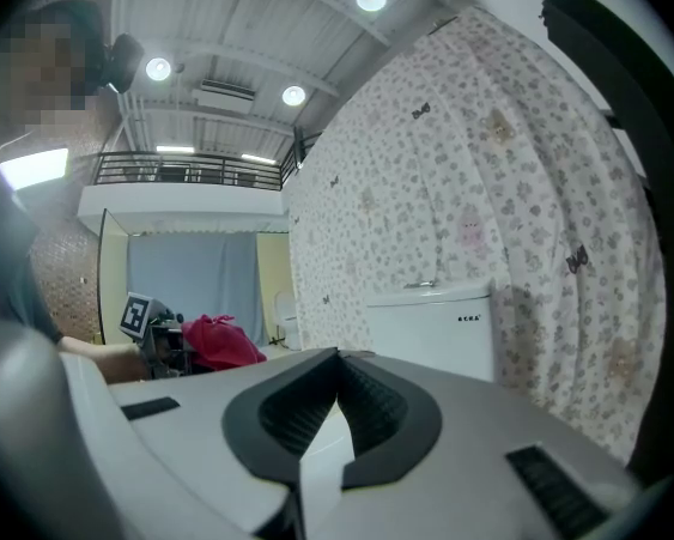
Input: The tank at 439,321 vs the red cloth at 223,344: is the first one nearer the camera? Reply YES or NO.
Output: NO
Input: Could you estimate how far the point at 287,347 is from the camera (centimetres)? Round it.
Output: about 242 centimetres
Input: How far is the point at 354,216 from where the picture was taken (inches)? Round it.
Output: about 35 inches
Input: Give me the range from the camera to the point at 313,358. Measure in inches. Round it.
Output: about 4 inches
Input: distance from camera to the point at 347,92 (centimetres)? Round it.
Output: about 302 centimetres
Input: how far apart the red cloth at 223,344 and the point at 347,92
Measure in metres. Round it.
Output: about 4.97 metres
